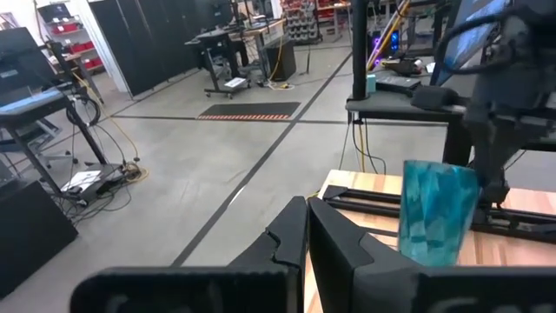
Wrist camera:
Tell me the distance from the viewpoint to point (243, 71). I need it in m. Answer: 5.20
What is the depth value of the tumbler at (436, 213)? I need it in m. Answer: 0.35
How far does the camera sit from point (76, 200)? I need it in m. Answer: 2.67
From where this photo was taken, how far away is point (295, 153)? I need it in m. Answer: 2.84
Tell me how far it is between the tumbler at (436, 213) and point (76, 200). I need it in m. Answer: 3.18
